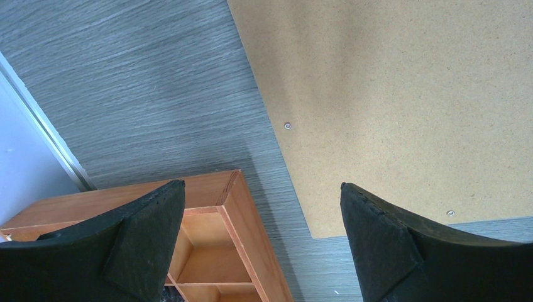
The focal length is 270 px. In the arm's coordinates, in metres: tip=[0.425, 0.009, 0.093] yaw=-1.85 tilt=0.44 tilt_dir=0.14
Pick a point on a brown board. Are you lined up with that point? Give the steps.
Brown board: at (395, 78)
Where the gripper would land: (280, 133)
Error right in the picture ≈ 0.075 m
Error up in the picture ≈ 0.046 m
Picture right, in the arm's axes = (cos(yaw), sin(yaw)) = (cos(-1.85), sin(-1.85)) = (-0.276, -0.961)
Picture up, in the arm's axes = (-sin(yaw), cos(yaw)) = (0.961, -0.276)
Move = error right · picture right + error up · picture up = 0.075 · (-0.276, -0.961) + 0.046 · (0.961, -0.276) = (0.024, -0.085) m
Target = tip + move = (0.425, 0.009) + (0.024, -0.085) = (0.449, -0.076) m
Length of the move = √(0.024² + (-0.085)²) = 0.088 m
Lined up (within 0.02 m)? 0.088 ≥ 0.02, so no
